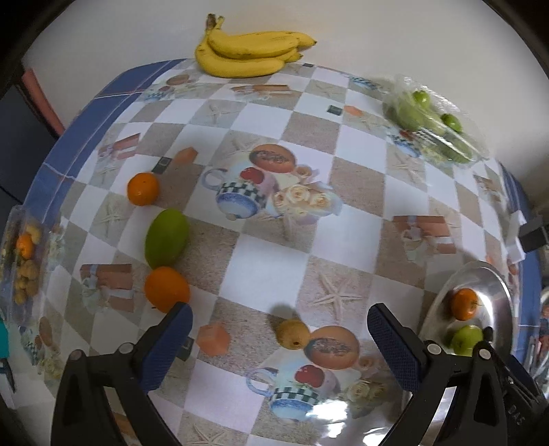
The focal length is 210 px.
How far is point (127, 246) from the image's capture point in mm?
186

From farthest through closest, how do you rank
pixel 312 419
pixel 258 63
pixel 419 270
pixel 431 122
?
1. pixel 258 63
2. pixel 431 122
3. pixel 419 270
4. pixel 312 419

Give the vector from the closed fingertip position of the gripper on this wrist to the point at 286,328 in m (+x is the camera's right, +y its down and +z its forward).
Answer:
(0.007, 0.032, 0.021)

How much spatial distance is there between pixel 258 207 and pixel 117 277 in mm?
171

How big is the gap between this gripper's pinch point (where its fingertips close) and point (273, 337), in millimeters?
60

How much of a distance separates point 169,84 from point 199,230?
0.331 m

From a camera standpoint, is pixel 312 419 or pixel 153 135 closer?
pixel 312 419

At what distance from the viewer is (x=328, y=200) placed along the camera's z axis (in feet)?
0.682

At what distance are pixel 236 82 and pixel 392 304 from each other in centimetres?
38.9

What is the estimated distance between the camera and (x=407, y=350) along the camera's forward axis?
2.53 inches

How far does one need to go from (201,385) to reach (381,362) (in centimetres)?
16.8

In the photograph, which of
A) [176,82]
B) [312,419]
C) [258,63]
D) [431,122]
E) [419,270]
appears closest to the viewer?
[312,419]

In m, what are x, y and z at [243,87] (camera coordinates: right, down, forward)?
(-0.056, -0.246, 0.270)

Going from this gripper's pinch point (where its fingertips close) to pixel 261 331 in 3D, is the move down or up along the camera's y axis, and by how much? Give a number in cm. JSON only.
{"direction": "down", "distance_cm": 4.3}

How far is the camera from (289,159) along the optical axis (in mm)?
223

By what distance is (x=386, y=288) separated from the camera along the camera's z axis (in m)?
0.183

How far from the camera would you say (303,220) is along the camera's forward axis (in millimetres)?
201

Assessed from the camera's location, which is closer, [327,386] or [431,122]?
[327,386]

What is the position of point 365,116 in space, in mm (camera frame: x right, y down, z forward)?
(130, -187, 257)

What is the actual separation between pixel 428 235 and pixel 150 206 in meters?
0.318

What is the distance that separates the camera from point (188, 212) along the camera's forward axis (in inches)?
7.90

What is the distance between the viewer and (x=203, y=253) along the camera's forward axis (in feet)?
0.618

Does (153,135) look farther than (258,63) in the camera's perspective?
No

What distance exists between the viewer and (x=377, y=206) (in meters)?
0.209

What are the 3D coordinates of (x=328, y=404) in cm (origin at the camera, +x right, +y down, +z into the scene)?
(4.6, 14.9, 14.6)

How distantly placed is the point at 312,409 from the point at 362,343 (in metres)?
0.078

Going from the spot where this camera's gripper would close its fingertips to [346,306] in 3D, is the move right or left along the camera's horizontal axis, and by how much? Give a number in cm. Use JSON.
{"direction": "right", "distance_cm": 6.2}
